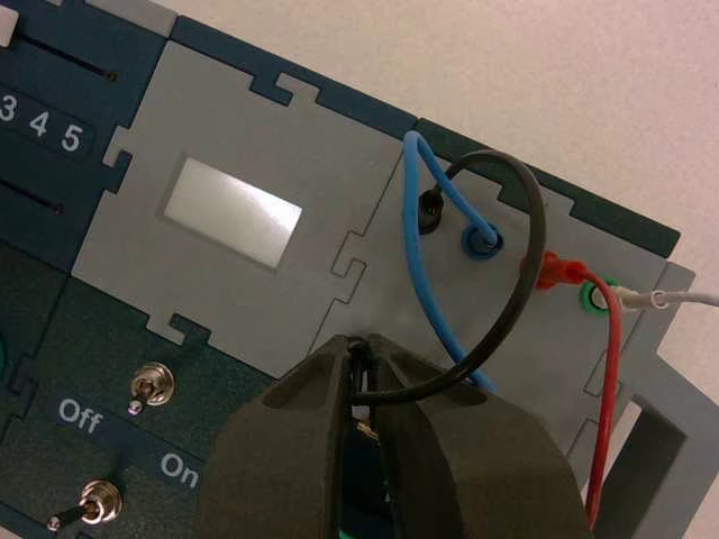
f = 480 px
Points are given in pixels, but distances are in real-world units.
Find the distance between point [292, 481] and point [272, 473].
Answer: Around 0.3 centimetres.
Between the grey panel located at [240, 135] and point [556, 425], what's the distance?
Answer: Around 15.6 centimetres.
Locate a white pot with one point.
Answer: No white pot in view.
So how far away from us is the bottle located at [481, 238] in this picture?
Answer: Bottle not visible.
